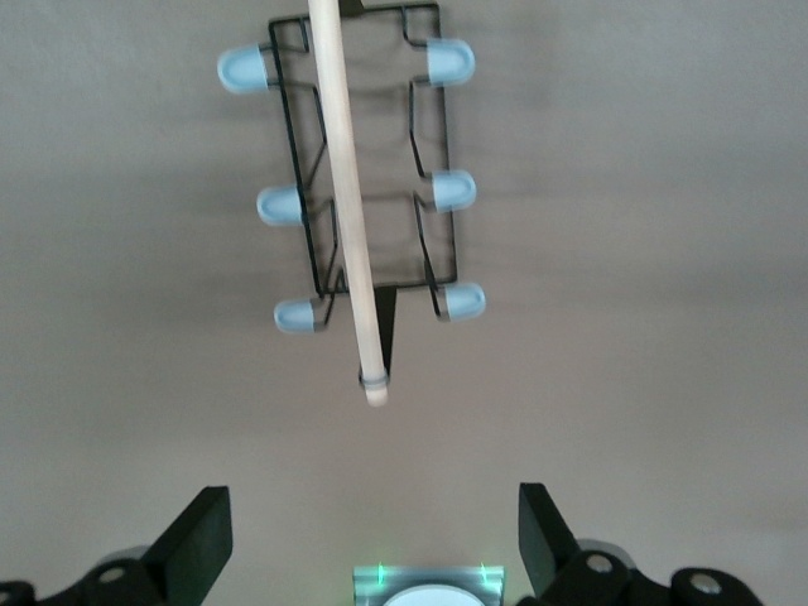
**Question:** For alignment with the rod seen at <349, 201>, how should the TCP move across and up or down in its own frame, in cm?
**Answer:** 2.1 to the left, then 11.0 up

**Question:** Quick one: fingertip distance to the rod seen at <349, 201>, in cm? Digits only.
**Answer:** 15.2

